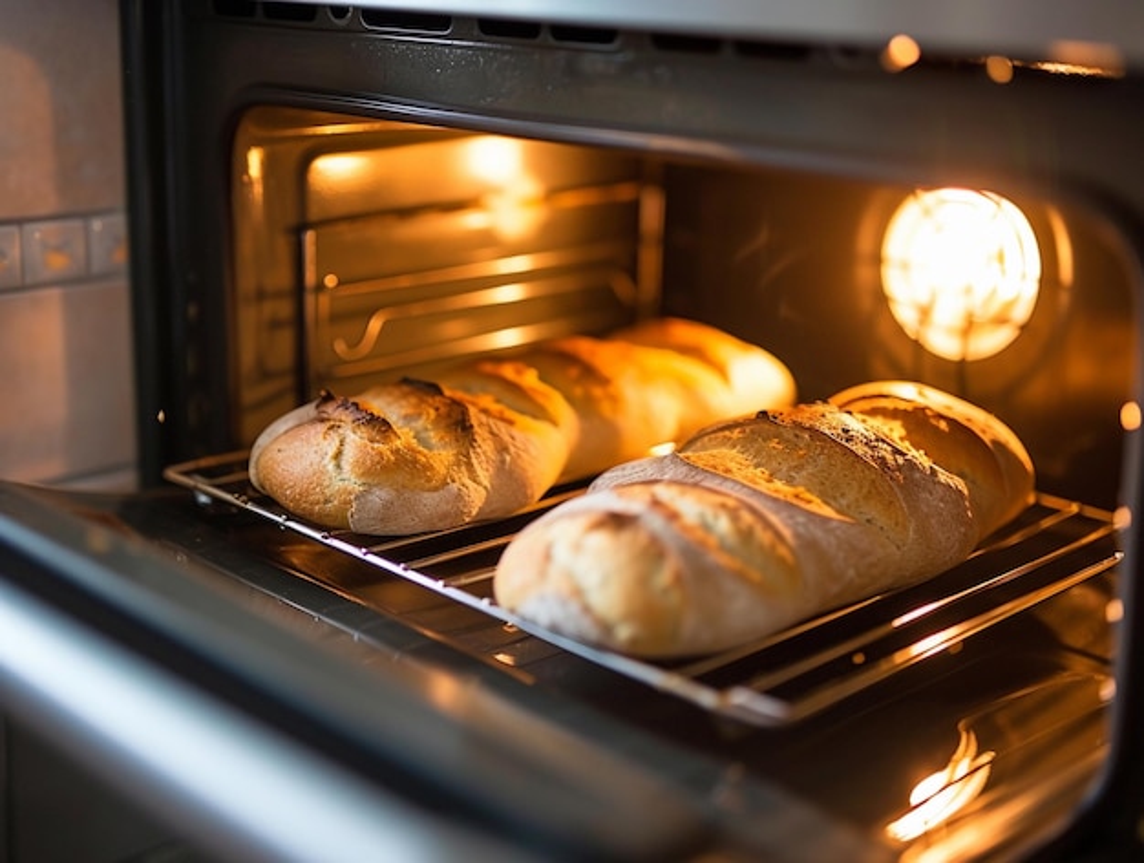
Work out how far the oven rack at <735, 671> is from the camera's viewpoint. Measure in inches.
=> Roughly 42 inches from the viewpoint.
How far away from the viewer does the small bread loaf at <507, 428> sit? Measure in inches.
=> 47 inches or so.
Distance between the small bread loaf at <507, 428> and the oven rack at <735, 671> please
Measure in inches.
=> Straight line: 8 inches.
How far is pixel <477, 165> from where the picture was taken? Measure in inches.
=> Its depth is about 53 inches.
